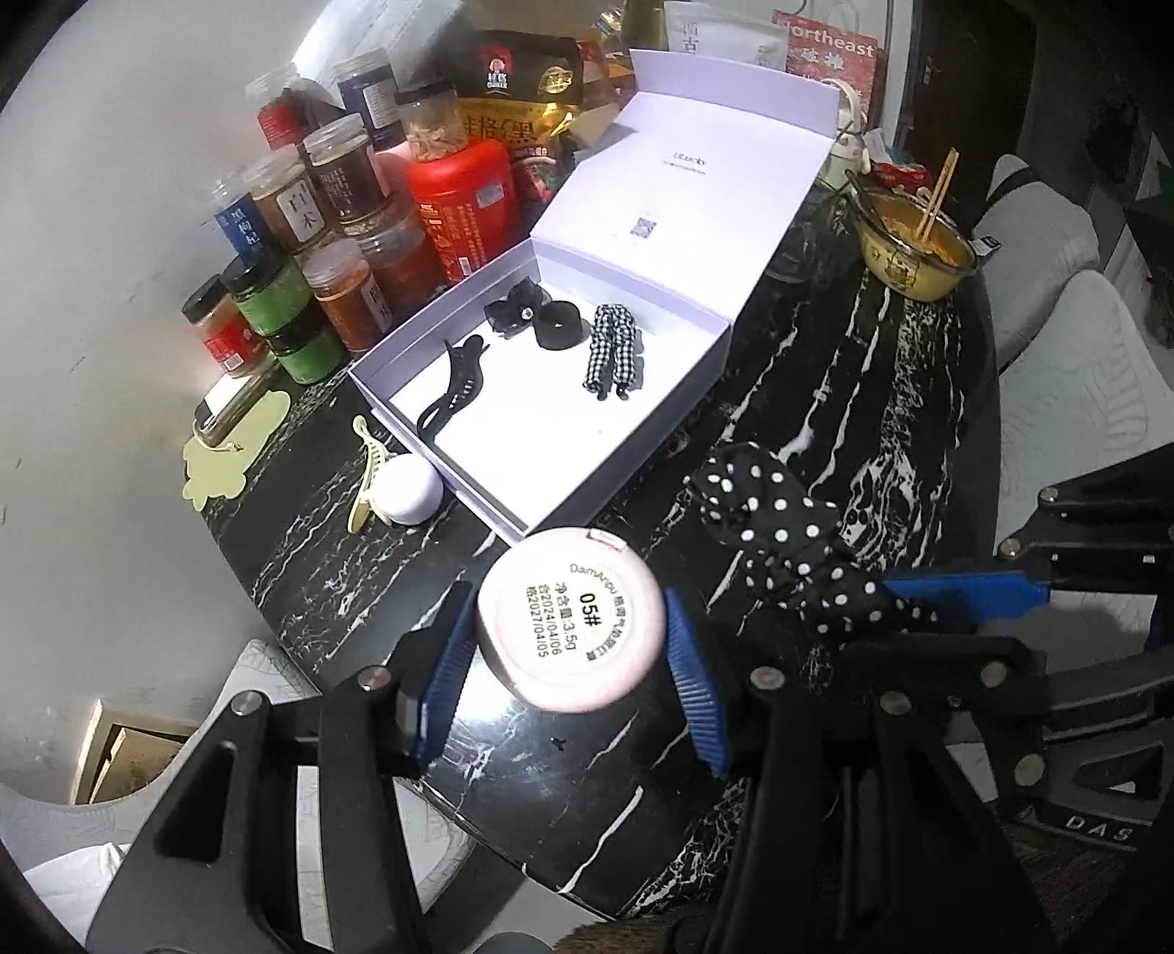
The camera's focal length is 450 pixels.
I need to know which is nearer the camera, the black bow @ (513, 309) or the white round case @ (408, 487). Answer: The white round case
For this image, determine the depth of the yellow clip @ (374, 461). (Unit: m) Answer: 0.35 m
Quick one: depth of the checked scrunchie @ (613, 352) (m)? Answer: 0.37 m
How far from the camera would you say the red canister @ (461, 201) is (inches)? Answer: 13 in
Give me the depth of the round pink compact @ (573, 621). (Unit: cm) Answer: 10 cm
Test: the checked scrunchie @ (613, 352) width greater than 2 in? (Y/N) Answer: N
